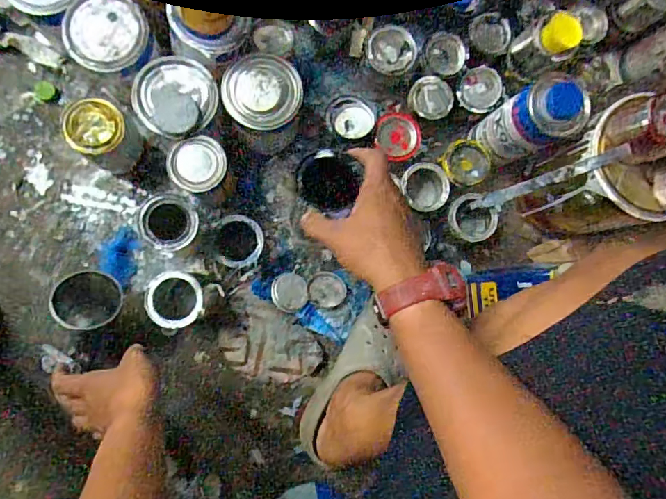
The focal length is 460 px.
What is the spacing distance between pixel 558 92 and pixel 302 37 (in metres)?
0.370

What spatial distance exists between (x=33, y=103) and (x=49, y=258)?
0.242m

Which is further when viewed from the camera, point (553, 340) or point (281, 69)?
point (281, 69)

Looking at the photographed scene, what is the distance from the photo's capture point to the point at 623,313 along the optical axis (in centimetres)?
32.3

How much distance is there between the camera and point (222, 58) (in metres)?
0.629

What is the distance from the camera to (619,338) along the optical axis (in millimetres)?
321

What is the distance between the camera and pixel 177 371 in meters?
0.690

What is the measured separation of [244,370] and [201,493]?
176 millimetres

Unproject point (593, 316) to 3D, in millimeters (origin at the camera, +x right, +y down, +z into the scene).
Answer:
(190, 49, 337)

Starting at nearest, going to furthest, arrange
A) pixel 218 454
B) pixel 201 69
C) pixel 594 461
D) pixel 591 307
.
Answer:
pixel 594 461 → pixel 591 307 → pixel 201 69 → pixel 218 454

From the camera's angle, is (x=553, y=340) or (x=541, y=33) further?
(x=541, y=33)

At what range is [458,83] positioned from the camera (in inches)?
28.21

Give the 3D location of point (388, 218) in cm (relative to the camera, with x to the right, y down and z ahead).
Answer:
(4.9, -2.7, 40.9)

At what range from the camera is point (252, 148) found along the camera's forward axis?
2.360 feet

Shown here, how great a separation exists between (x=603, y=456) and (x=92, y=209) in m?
0.713

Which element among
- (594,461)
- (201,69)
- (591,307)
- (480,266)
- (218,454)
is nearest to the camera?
(594,461)

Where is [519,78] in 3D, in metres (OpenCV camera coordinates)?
(0.283, -0.259, 0.700)

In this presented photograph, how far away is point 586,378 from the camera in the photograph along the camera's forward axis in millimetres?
328

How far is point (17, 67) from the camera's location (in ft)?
2.315

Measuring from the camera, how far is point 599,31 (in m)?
0.763

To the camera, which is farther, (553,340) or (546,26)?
(546,26)

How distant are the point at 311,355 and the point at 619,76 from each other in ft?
2.264

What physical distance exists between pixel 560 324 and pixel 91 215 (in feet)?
2.180
